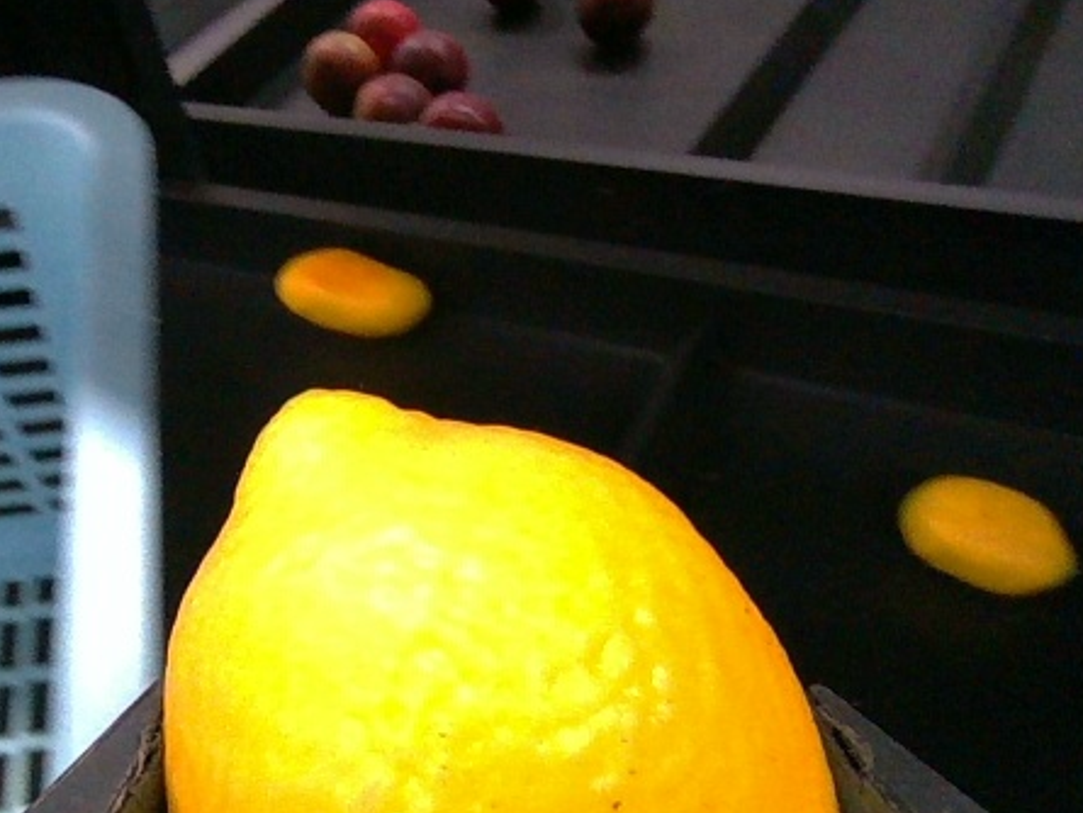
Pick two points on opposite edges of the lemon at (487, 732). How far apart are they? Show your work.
Real span ≈ 5.5 cm
Edges: (166, 732), (816, 732)
Span in pixels = 816 − 166 = 650 px
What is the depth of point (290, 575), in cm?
7.9
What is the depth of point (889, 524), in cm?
56.8
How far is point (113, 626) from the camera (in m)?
0.19
